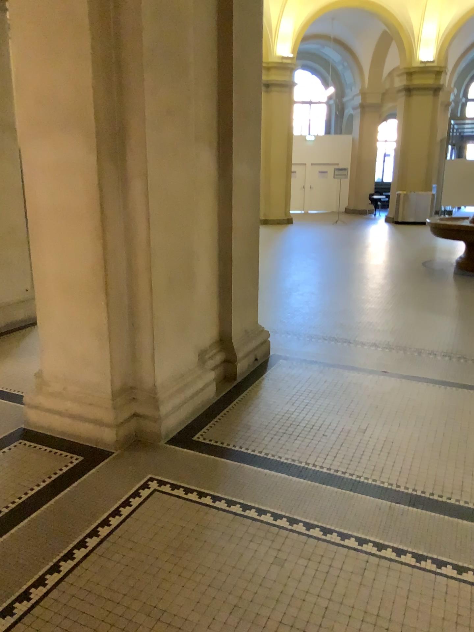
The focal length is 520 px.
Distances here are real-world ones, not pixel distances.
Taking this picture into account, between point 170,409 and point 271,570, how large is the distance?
52.9 inches

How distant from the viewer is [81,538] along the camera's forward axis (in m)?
2.28

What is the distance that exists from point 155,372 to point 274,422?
33.7 inches

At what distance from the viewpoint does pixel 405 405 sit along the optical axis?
365 centimetres

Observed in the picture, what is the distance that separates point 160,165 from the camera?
295 centimetres

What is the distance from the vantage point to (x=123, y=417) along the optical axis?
311 centimetres

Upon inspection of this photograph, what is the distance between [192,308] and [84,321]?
79 cm

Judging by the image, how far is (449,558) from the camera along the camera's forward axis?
2.16 meters

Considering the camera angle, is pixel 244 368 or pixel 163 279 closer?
pixel 163 279

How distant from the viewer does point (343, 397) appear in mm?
3775

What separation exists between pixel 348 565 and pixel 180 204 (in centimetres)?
217

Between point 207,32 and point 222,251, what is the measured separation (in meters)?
1.49

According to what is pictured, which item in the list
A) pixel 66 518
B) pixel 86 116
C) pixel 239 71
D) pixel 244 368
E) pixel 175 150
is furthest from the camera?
pixel 244 368

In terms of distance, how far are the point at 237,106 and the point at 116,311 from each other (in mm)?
1796

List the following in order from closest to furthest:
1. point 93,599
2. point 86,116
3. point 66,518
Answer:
1. point 93,599
2. point 66,518
3. point 86,116

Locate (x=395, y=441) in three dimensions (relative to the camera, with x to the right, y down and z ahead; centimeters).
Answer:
(95, 80, 313)

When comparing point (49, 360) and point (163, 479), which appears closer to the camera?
point (163, 479)

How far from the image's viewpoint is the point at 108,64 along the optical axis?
9.01 feet

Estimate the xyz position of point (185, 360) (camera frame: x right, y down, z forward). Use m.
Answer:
(-0.34, 0.34, 3.46)

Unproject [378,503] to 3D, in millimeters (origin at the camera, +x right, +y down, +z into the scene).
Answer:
(688, 944, 2537)

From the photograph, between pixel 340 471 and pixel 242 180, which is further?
pixel 242 180

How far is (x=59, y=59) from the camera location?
2.73 m

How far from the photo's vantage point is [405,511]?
2477 millimetres
